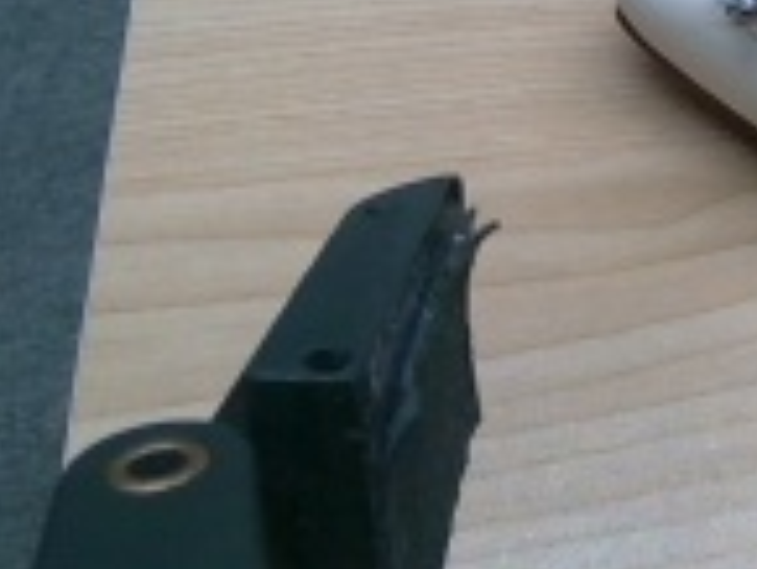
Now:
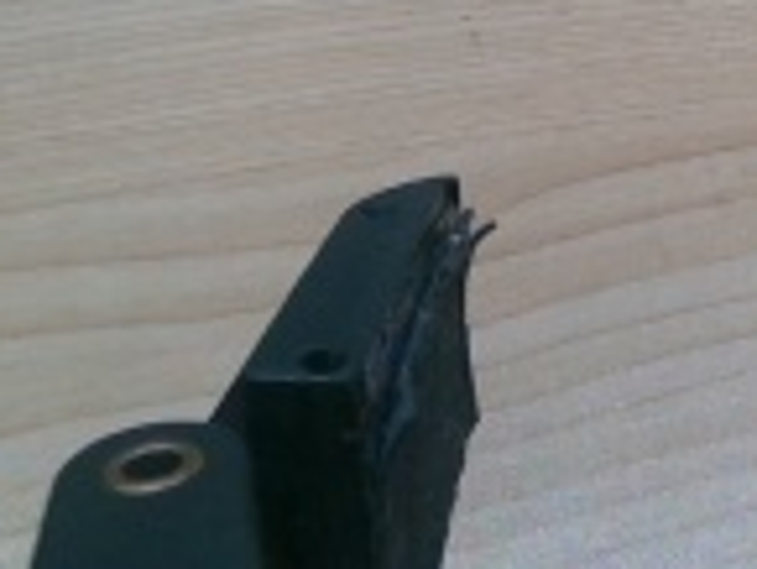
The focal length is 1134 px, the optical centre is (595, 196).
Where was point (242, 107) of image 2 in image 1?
[444, 100]
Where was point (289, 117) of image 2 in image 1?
[488, 112]
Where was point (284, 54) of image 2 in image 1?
[481, 54]
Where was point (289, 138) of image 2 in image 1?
[488, 132]
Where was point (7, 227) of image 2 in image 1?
[232, 197]
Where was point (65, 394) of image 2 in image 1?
hidden
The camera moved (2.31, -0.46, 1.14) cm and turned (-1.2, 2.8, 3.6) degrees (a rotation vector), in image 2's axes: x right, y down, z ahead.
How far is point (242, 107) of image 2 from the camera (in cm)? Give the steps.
Same point in image 1: (444, 100)
Lens distortion: small
With the camera's turn undone = (444, 100) rotated by (1.2, -2.8, -3.6) degrees = (380, 87)
Parallax in x = 380 - 242 = 138 px
Pixels from centre = 380 - 595 = -215 px
Depth = (focal length · move right - pixels from centre · move ahead) / parallax = (1134 · 2.31 - (-215) · 1.14) / 138 = (2619.54 - (-245.1)) / 138 = 2864.64 / 138 = 20.8 cm
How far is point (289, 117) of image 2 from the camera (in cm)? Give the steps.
Same point in image 1: (488, 112)
Lens distortion: small
With the camera's turn undone = (488, 112) rotated by (1.2, -2.8, -3.6) degrees = (426, 96)
Parallax in x = 426 - 289 = 137 px
Pixels from centre = 426 - 595 = -169 px
Depth = (focal length · move right - pixels from centre · move ahead) / parallax = (1134 · 2.31 - (-169) · 1.14) / 137 = (2619.54 - (-192.66)) / 137 = 2812.2 / 137 = 20.5 cm
